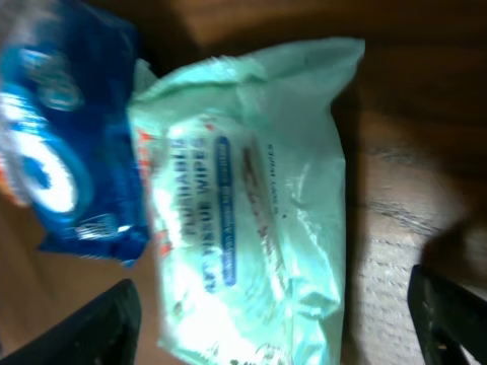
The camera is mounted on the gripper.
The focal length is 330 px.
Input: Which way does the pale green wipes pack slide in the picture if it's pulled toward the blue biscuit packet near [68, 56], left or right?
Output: left
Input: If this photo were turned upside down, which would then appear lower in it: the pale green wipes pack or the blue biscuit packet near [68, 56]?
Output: the blue biscuit packet
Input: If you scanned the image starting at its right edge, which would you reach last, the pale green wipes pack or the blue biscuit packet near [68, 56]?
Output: the blue biscuit packet
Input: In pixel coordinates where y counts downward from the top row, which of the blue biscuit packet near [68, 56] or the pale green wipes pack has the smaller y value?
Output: the blue biscuit packet
